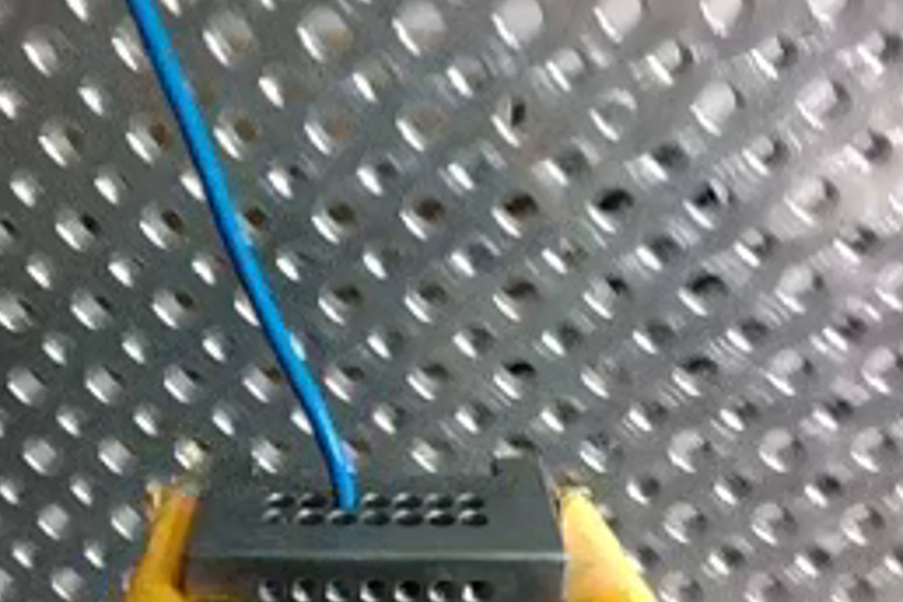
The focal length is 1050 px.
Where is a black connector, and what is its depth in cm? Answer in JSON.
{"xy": [372, 526], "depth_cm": 11.7}
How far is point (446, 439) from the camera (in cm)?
25.5
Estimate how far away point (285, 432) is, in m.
0.260
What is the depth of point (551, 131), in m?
0.222
